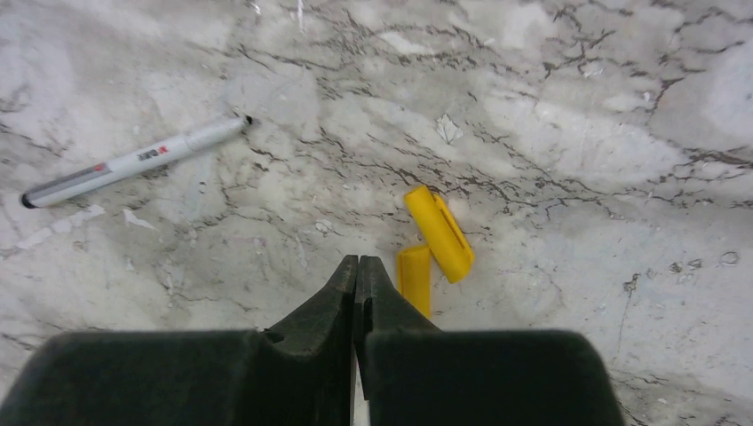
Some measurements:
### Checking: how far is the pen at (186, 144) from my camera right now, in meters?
0.166 meters

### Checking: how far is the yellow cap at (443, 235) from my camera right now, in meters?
0.158 meters

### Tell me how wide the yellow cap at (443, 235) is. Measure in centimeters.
1.4 centimeters

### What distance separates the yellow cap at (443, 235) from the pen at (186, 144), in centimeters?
11.7 centimeters

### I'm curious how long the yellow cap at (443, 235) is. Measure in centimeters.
4.1 centimeters

